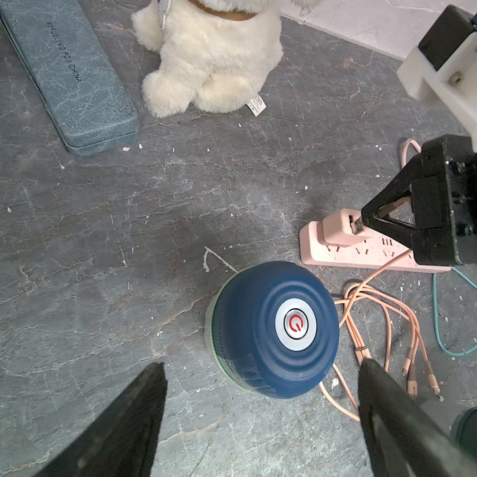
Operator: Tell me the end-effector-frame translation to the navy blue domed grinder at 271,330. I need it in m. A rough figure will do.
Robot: right: 0.01, down: 0.04, forward: 0.06
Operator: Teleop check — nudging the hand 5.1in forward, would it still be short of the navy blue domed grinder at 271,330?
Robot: No
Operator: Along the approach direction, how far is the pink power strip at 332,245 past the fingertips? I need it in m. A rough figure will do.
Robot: 0.20
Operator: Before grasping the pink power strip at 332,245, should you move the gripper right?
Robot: Yes
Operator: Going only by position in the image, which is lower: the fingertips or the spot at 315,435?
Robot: The spot at 315,435
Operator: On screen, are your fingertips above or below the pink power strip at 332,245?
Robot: Below
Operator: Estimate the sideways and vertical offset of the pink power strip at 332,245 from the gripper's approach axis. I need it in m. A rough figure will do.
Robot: right: 0.08, down: 0.06
